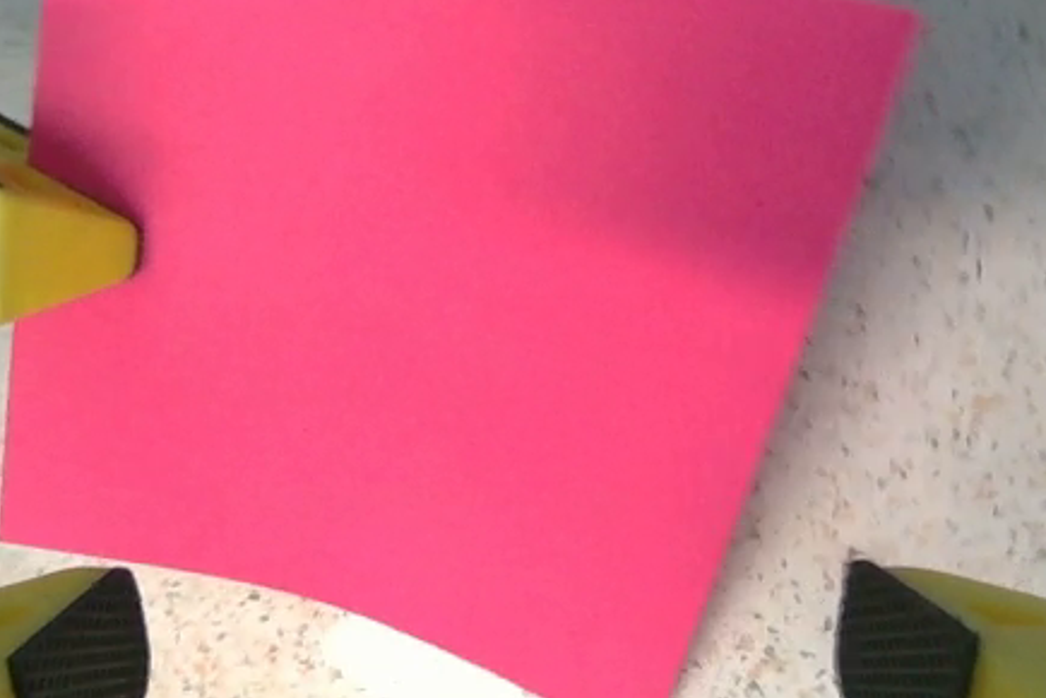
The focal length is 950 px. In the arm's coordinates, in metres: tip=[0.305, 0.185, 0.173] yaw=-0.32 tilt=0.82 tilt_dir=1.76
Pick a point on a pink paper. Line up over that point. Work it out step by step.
Pink paper: pixel (489, 193)
Going straight down, the gripper lands at: (790, 536)
Error right in the picture ≈ -0.048 m
Error up in the picture ≈ 0.077 m
Picture right, in the arm's axes = (cos(yaw), sin(yaw)) = (cos(-0.32), sin(-0.32)) = (0.949, -0.315)
Picture up, in the arm's axes = (-sin(yaw), cos(yaw)) = (0.315, 0.949)
Move = error right · picture right + error up · picture up = -0.048 · (0.949, -0.315) + 0.077 · (0.315, 0.949) = (-0.021, 0.088) m
New position = tip + move = (0.305, 0.185) + (-0.021, 0.088) = (0.284, 0.273) m
Distance to move = √((-0.021)² + 0.088²) = 0.090 m
Lined up before the move (within 0.02 m)? 0.090 ≥ 0.02, so no
